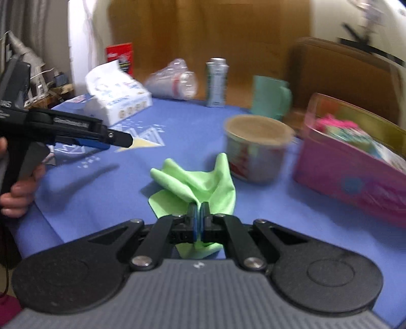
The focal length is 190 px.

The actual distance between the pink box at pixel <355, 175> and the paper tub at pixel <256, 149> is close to 12.0 centimetres.
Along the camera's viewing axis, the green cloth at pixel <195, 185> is 16.1 centimetres out.
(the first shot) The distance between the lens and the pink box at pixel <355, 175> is 15.0 centimetres.
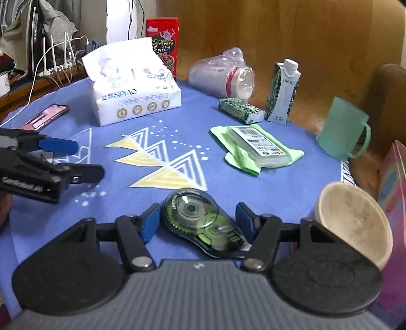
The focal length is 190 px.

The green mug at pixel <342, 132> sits 25.0 centimetres from the camera.
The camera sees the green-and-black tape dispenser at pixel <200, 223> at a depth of 12.5 centimetres.
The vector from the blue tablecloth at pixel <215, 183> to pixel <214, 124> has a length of 13.4 centimetres.
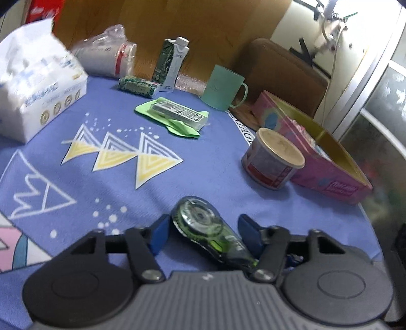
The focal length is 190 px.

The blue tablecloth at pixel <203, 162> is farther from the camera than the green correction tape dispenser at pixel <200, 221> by 9.8 centimetres.
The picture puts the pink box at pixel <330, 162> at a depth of 27.8 centimetres.
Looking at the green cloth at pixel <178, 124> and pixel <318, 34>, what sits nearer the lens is the green cloth at pixel <178, 124>.
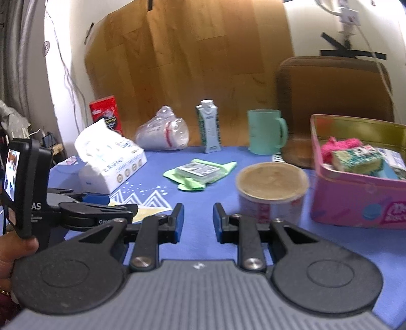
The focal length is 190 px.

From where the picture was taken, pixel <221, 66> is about 47.1 centimetres away.
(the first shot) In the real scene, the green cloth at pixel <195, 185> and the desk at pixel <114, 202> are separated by 9.0 centimetres, point to point.
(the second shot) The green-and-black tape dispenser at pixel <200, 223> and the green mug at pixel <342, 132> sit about 29.6 centimetres from each other.
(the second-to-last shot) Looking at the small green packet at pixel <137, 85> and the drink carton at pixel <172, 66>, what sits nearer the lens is the small green packet.
